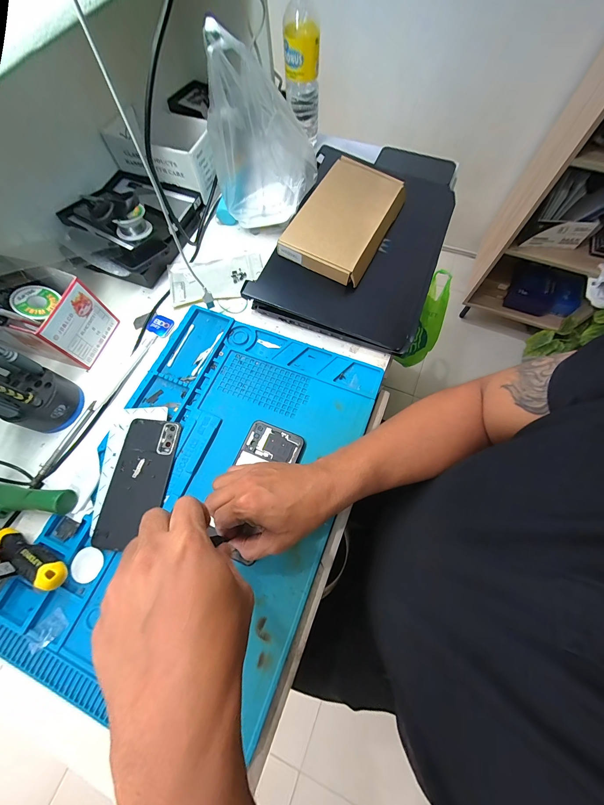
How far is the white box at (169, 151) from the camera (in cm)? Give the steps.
Endpoints: (102, 130), (215, 174)
Real span: about 22.6 cm
Span in the image = sqrt((215 - 102)^2 + (174 - 130)^2) = 121 px
Focal length: about 290 px
Depth = focal length * real span / span in the image = 290 * 22.6 / 121 = 54.2 cm
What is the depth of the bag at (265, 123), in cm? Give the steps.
Endpoints: (210, 16), (263, 228)
Real span: about 34.3 cm
Span in the image = sqrt((263 - 210)^2 + (228 - 16)^2) = 219 px
Depth = focal length * real span / span in the image = 290 * 34.3 / 219 = 45.4 cm
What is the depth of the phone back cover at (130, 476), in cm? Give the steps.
Endpoints: (149, 418), (117, 551)
Real span: about 17.3 cm
Span in the image = sqrt((149 - 117)^2 + (551 - 418)^2) = 137 px
Depth = focal length * real span / span in the image = 290 * 17.3 / 137 = 36.6 cm
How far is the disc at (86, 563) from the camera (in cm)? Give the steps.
Endpoints: (97, 548), (76, 583)
Real span: about 4.7 cm
Span in the image = sqrt((97 - 76)^2 + (583 - 548)^2) = 41 px
Depth = focal length * real span / span in the image = 290 * 4.7 / 41 = 33.2 cm
